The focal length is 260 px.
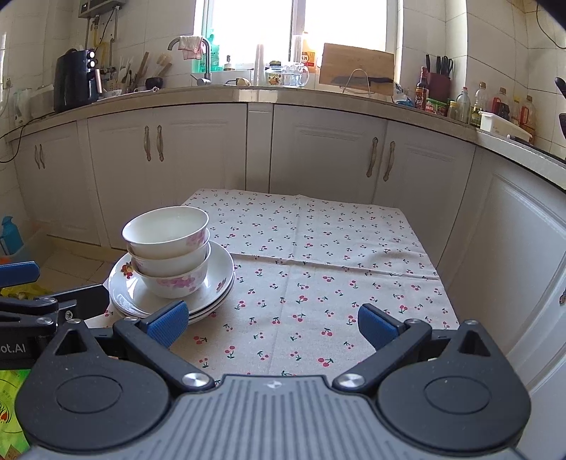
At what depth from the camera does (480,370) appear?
4.4 centimetres

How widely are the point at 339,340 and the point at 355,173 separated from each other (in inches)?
27.19

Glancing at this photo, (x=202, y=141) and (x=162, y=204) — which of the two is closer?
(x=202, y=141)

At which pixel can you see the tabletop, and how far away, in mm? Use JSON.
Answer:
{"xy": [336, 283], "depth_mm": 396}

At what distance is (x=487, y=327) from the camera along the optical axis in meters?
0.591

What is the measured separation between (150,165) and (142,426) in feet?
3.526

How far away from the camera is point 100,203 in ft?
3.503

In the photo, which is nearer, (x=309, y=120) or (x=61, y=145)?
(x=309, y=120)

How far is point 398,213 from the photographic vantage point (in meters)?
0.628

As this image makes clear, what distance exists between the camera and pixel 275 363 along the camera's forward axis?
0.270 metres

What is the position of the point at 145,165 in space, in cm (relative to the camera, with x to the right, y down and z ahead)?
(-51.7, -31.1, 94.2)

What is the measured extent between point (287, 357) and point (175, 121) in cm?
87.7

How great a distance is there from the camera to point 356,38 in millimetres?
1033

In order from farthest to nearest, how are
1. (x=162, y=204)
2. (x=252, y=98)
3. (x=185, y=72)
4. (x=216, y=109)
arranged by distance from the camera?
(x=185, y=72), (x=162, y=204), (x=216, y=109), (x=252, y=98)

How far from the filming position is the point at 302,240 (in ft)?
1.650

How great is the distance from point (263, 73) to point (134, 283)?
1151 mm

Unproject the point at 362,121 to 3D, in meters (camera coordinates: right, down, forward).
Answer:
(0.286, -0.395, 0.759)

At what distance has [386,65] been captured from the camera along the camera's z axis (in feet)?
3.171
